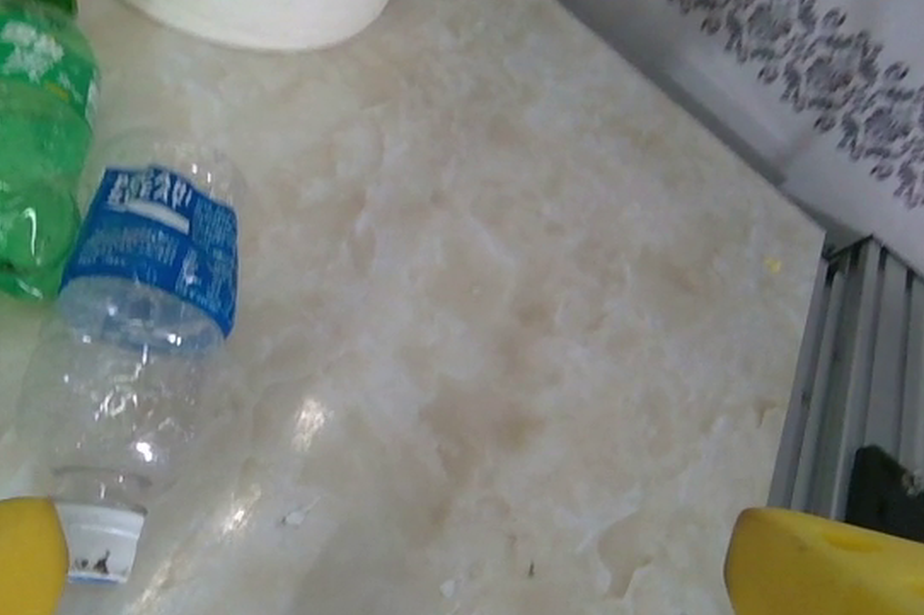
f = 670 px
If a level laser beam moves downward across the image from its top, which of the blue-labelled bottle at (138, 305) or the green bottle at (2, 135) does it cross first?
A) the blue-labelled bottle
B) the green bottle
B
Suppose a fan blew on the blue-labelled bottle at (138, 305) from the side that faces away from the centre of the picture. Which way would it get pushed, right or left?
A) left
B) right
B
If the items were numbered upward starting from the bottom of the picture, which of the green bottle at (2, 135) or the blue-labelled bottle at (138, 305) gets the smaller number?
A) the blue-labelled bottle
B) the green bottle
A
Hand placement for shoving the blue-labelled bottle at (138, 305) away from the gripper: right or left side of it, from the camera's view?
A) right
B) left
A
